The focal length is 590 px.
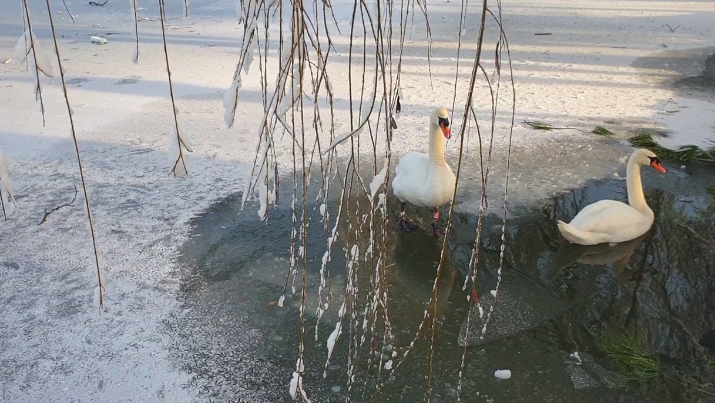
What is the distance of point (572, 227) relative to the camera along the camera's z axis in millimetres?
3172

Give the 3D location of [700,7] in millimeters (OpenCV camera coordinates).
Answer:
(6093, -3442, 10409)

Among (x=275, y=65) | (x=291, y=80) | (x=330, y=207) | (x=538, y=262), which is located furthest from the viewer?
(x=275, y=65)

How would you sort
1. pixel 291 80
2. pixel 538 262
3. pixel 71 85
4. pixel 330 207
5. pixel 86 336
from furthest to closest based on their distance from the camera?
pixel 71 85 → pixel 330 207 → pixel 538 262 → pixel 86 336 → pixel 291 80

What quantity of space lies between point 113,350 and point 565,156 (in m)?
3.43

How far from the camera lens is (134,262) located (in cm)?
312

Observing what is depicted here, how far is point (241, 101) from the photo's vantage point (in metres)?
5.72

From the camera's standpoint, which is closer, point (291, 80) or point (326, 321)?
point (291, 80)

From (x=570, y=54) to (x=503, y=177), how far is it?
4201mm

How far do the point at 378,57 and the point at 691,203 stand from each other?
3.38 m

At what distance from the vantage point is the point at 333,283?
294 centimetres

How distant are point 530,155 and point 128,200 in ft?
9.56

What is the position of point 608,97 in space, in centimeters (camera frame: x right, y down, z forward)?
(248, -102, 580)

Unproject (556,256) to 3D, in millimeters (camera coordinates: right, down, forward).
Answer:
(1080, 297, 3183)

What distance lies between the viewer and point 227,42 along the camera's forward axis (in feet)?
26.7

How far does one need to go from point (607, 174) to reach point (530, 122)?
119 centimetres

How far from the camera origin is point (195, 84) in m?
6.22

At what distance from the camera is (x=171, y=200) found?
12.5ft

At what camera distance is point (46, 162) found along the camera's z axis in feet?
14.1

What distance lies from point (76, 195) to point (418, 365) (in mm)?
2628

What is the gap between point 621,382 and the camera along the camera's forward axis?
2.26 meters

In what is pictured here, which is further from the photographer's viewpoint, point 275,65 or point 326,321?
point 275,65
